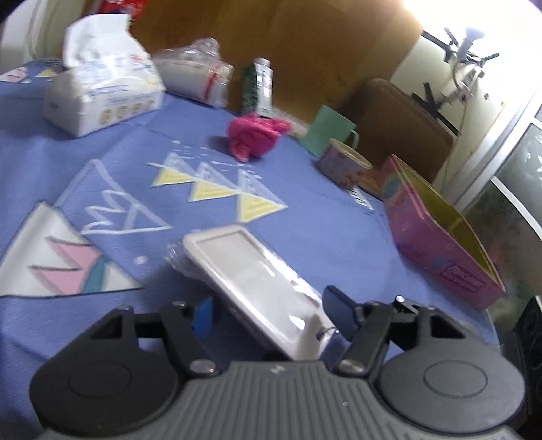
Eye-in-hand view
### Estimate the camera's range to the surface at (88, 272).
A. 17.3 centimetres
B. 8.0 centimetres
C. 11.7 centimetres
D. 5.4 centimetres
C

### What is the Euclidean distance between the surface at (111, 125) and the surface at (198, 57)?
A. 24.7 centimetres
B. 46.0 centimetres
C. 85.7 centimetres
A

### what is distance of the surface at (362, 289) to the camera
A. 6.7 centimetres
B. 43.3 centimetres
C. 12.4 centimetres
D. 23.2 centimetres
D

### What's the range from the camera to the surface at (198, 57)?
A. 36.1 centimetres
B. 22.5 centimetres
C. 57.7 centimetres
A

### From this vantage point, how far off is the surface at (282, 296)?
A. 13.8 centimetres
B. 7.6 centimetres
A

